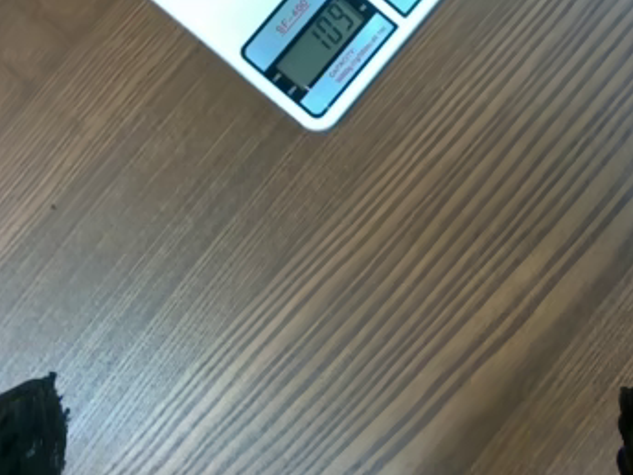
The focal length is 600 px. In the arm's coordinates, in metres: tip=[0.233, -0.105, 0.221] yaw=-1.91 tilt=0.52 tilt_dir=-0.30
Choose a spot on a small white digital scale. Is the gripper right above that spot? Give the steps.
Small white digital scale: pixel (306, 0)
Where the gripper would land: (364, 293)
Gap right in the image ≈ -0.032 m
Gap up in the image ≈ 0.155 m
Image right, in the arm's axes = (cos(yaw), sin(yaw)) = (cos(-1.91), sin(-1.91)) = (-0.333, -0.943)
Image up, in the arm's axes = (-sin(yaw), cos(yaw)) = (0.943, -0.333)
Move = gap right × image right + gap up × image up = -0.032 × (-0.333, -0.943) + 0.155 × (0.943, -0.333) = (0.157, -0.021) m
Goal = tip + move = (0.233, -0.105) + (0.157, -0.021) = (0.390, -0.126) m
Length of the move = √(0.157² + (-0.021)²) = 0.158 m
Lined up (within 0.02 m)? 0.158 ≥ 0.02, so no
